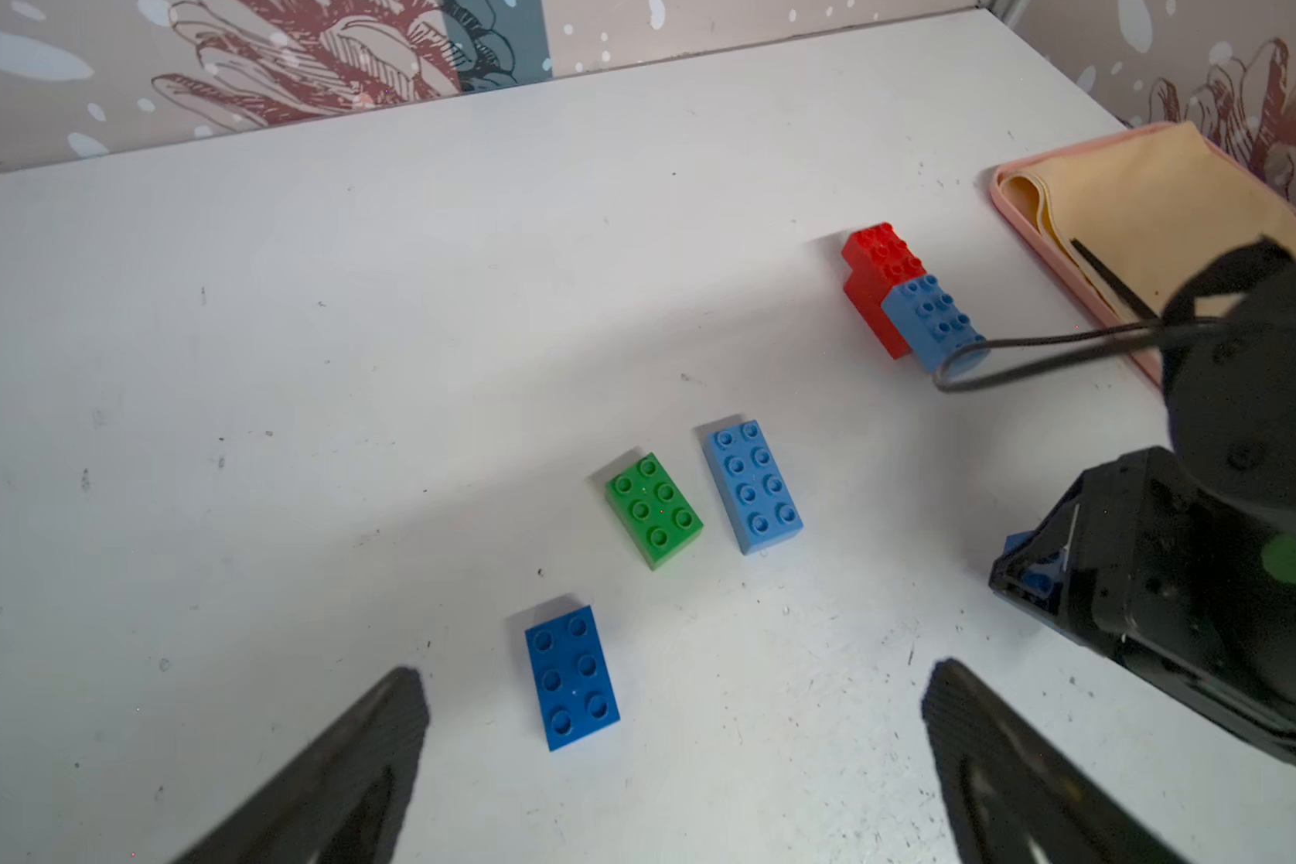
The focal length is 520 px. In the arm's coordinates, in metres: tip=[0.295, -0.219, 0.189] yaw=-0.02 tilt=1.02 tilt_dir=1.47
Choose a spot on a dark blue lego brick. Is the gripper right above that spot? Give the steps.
Dark blue lego brick: at (570, 668)
Spot straight below the gripper: (622, 711)
Gap right in the picture ≈ -0.024 m
Gap up in the picture ≈ 0.017 m
Picture right, in the arm's axes = (cos(yaw), sin(yaw)) = (cos(-0.02), sin(-0.02)) = (1.000, -0.020)
Picture up, in the arm's axes = (-sin(yaw), cos(yaw)) = (0.020, 1.000)
Move = gap right × picture right + gap up × picture up = -0.024 × (1.000, -0.020) + 0.017 × (0.020, 1.000) = (-0.024, 0.017) m
Target = tip + move = (0.295, -0.219) + (-0.024, 0.017) = (0.271, -0.202) m
Distance to move = √((-0.024)² + 0.017²) = 0.029 m
Lined up (within 0.02 m)? 0.029 ≥ 0.02, so no
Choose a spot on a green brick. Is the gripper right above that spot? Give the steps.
Green brick: at (647, 501)
Spot straight below the gripper: (622, 711)
Gap right in the picture ≈ 0.009 m
Gap up in the picture ≈ 0.090 m
Picture right, in the arm's axes = (cos(yaw), sin(yaw)) = (cos(-0.02), sin(-0.02)) = (1.000, -0.020)
Picture up, in the arm's axes = (-sin(yaw), cos(yaw)) = (0.020, 1.000)
Move = gap right × picture right + gap up × picture up = 0.009 × (1.000, -0.020) + 0.090 × (0.020, 1.000) = (0.011, 0.090) m
Target = tip + move = (0.295, -0.219) + (0.011, 0.090) = (0.306, -0.129) m
Distance to move = √(0.011² + 0.090²) = 0.091 m
Lined up (within 0.02 m)? 0.091 ≥ 0.02, so no
